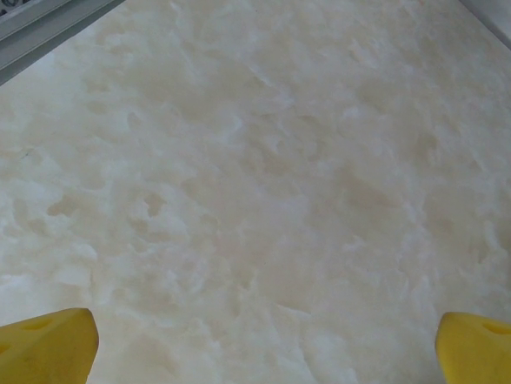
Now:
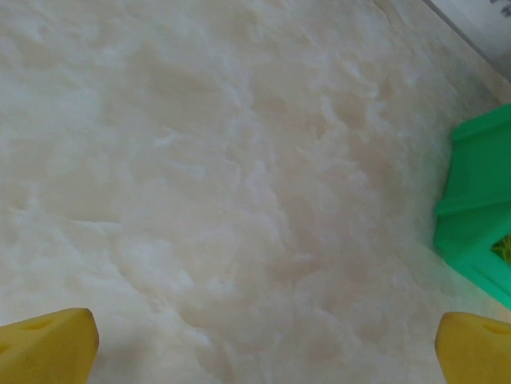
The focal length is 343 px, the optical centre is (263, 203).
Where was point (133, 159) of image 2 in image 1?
[327, 259]
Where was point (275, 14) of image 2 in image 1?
[451, 140]
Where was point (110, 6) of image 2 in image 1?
[327, 127]
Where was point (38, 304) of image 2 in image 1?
[244, 371]
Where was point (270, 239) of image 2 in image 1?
[427, 355]
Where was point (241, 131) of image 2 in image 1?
[413, 245]
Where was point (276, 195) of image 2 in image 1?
[436, 312]
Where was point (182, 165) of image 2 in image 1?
[362, 270]
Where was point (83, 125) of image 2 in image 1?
[296, 225]
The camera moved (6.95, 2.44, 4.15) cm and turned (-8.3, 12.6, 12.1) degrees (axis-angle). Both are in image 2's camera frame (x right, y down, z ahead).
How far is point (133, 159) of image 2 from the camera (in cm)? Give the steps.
Same point in image 1: (327, 259)
Lens distortion: small
Without the rotation = (327, 259) rotated by (8.3, -12.6, -12.1) degrees = (256, 202)
Disparity in x = 256 - 133 = 123 px
Pixels from centre = 256 - 263 = -7 px
Depth = (focal length * move right - pixels from centre * move ahead) / disparity = (343 * 6.95 - (-7) * 4.15) / 123 = (2383.85 - (-29.05)) / 123 = 2412.9 / 123 = 19.6 cm
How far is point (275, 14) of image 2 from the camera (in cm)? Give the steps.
Same point in image 1: (451, 140)
Lens distortion: small
Without the rotation = (451, 140) rotated by (8.3, -12.6, -12.1) degrees = (347, 65)
Disparity in x = 347 - 275 = 72 px
Pixels from centre = 347 - 263 = 84 px
Depth = (focal length * move right - pixels from centre * move ahead) / disparity = (343 * 6.95 - 84 * 4.15) / 72 = (2383.85 - 348.6) / 72 = 2035.25 / 72 = 28.3 cm
